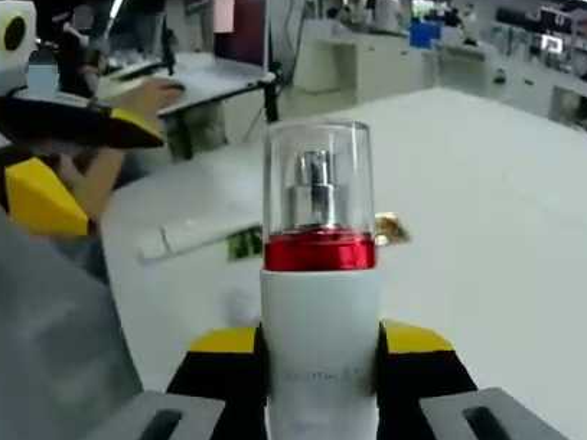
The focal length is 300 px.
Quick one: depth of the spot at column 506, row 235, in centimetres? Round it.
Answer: 34 cm.
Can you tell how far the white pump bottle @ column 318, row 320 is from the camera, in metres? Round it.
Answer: 0.09 m.
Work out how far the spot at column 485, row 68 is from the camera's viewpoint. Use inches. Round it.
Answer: 56 in.
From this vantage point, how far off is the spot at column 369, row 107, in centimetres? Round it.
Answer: 81 cm.
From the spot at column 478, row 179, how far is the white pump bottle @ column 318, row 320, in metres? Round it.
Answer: 0.49 m.
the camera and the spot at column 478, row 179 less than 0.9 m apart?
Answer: Yes.
